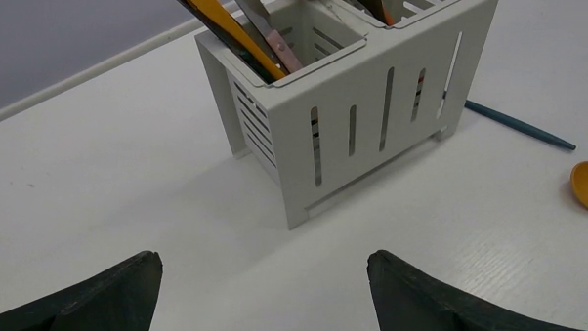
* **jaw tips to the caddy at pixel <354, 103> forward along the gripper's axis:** 135 millimetres
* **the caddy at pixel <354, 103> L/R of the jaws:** Right
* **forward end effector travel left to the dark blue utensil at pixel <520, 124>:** 202 millimetres
